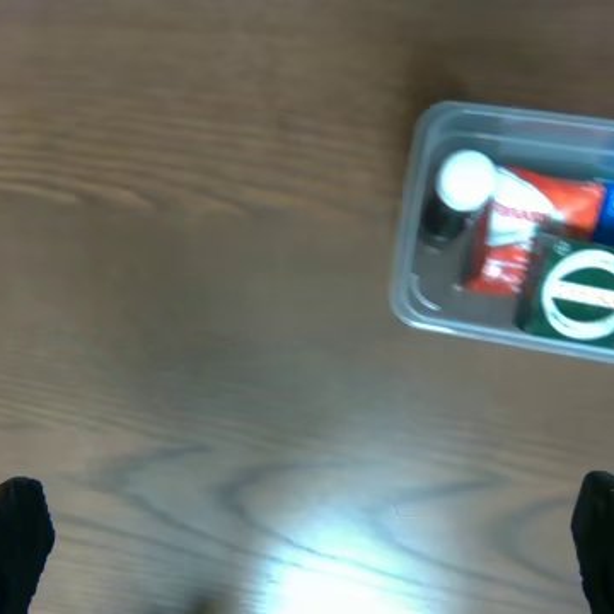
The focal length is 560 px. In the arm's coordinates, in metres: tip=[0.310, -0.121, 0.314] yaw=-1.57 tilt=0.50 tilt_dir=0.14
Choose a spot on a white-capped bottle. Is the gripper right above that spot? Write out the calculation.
White-capped bottle: pixel (457, 191)
Going straight down, the gripper lands at: (330, 368)
Gap right in the picture ≈ 0.072 m
Gap up in the picture ≈ 0.106 m
Picture right, in the arm's axes = (cos(yaw), sin(yaw)) = (cos(-1.57), sin(-1.57)) = (0.001, -1.000)
Picture up, in the arm's axes = (-sin(yaw), cos(yaw)) = (1.000, 0.001)
Move = gap right * picture right + gap up * picture up = 0.072 * (0.001, -1.000) + 0.106 * (1.000, 0.001) = (0.106, -0.072) m
Target = tip + move = (0.310, -0.121) + (0.106, -0.072) = (0.416, -0.193) m
Length of the move = sqrt(0.106^2 + (-0.072)^2) = 0.128 m
Lined up (within 0.02 m)? 0.128 >= 0.02, so no
